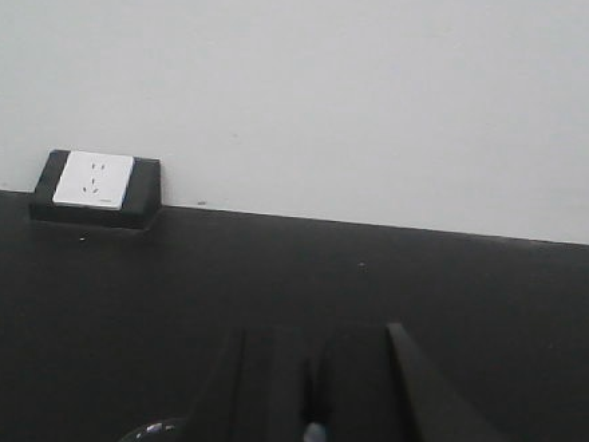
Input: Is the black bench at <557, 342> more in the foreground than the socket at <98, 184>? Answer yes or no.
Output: Yes.
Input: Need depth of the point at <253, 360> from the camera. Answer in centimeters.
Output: 10.4 cm.
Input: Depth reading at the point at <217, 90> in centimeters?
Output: 84.1 cm.
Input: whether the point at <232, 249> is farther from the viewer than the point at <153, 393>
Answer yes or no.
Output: Yes.
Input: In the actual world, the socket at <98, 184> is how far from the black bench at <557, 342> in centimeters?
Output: 57.1 cm.
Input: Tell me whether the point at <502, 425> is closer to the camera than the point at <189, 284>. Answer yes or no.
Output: Yes.
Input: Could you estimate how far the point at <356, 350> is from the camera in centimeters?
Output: 10.7 cm.
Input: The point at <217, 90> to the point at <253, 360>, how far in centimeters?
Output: 76.7 cm.
